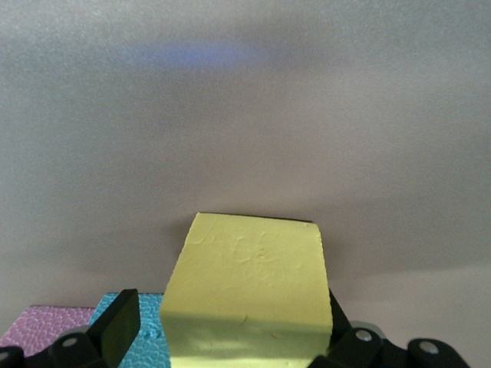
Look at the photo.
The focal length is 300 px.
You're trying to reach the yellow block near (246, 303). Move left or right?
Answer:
Compared with the jaws, the yellow block near (246, 303) is off to the right.
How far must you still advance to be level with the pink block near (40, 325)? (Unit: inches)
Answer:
Only counting the approach direction, the pink block near (40, 325) is forward of the fingertip plane by 1.0in.
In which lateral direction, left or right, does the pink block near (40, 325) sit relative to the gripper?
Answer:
With respect to the fingers, the pink block near (40, 325) is located on the left.
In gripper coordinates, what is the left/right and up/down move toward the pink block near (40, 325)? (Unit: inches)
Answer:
The alignment correction needed for the pink block near (40, 325) in the gripper's own frame is 4.9in left and 1.4in down.
